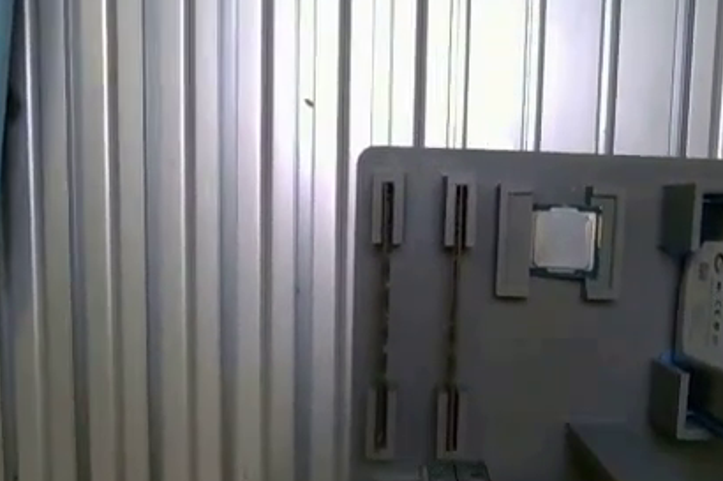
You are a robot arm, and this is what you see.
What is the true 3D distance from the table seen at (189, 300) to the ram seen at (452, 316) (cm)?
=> Approximately 14.0 centimeters.
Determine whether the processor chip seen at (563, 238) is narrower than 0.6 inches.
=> No.
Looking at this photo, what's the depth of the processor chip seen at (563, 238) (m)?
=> Somewhere near 0.357 meters.
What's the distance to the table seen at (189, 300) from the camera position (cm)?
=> I'd estimate 37.3 centimeters.
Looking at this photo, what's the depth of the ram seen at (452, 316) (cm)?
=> Roughly 36.6 centimeters.
